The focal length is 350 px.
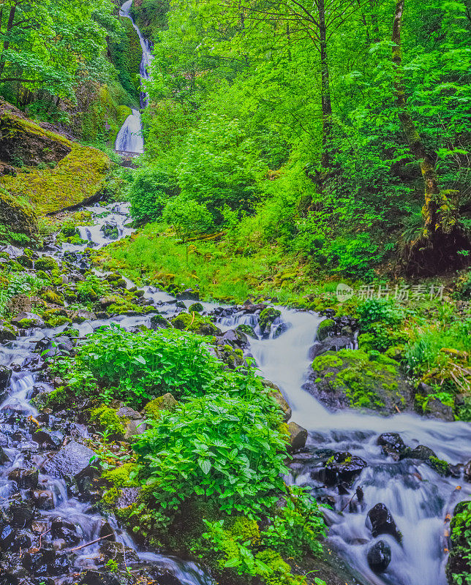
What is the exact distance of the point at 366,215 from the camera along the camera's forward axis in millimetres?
7852

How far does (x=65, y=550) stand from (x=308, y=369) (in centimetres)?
460

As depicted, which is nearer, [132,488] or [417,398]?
[132,488]

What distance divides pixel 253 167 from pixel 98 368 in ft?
30.4

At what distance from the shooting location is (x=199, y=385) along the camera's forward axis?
4773mm

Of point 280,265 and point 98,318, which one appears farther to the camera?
point 280,265

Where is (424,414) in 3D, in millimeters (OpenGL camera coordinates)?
(2709, -1745, -5023)

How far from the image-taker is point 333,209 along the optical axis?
374 inches

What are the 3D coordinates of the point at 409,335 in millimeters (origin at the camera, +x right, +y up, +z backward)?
(3008, -741, -6070)

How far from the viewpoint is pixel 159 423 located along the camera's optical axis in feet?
10.8

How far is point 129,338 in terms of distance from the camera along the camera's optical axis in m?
4.88

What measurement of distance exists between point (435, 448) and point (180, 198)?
10475mm

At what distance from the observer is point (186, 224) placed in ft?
41.7

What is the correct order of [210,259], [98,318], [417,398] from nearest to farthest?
1. [417,398]
2. [98,318]
3. [210,259]

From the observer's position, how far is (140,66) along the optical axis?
37.7m

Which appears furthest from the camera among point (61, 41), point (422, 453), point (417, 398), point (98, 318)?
point (61, 41)

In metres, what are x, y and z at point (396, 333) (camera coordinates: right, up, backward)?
(2.83, -0.73, -6.18)

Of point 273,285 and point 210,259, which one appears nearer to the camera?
point 273,285

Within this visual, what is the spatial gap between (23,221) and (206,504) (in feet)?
35.8

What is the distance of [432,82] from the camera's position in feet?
21.7

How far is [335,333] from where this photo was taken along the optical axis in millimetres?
6852

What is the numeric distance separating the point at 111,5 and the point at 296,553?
22.0m

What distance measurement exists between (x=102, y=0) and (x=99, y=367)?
19.1 meters
